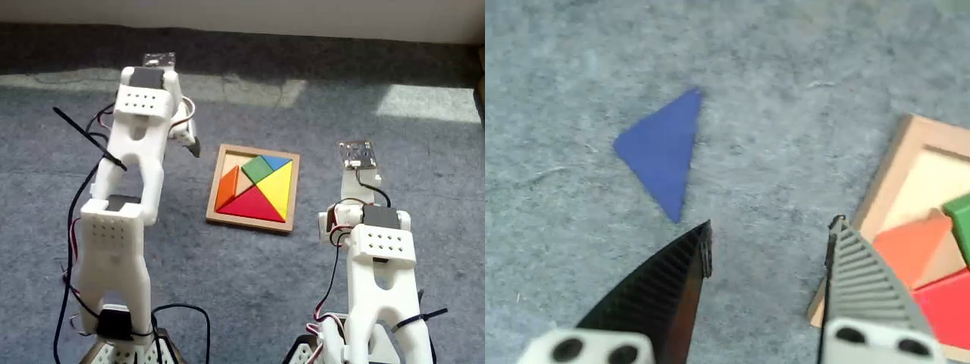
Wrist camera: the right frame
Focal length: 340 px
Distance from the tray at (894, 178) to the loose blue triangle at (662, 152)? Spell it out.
Ten centimetres

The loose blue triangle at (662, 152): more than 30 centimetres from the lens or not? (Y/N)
N

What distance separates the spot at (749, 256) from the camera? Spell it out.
Eighteen centimetres

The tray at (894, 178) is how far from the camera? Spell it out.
Fifteen centimetres

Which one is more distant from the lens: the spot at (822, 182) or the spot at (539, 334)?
The spot at (539, 334)

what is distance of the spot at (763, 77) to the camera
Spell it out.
Fourteen centimetres

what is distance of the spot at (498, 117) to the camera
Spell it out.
Fifteen centimetres

